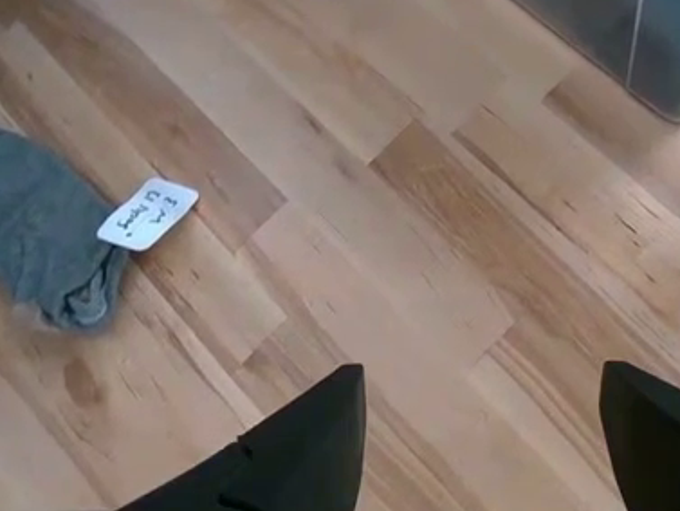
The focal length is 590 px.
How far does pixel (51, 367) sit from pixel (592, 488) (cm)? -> 30.3
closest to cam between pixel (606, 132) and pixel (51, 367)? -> pixel (606, 132)
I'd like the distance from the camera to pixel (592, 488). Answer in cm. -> 25.9
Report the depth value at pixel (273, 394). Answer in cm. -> 31.7
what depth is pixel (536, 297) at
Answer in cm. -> 28.8
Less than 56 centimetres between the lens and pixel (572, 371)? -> yes
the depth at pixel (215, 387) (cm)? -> 32.8
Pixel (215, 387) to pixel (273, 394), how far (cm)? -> 3.3
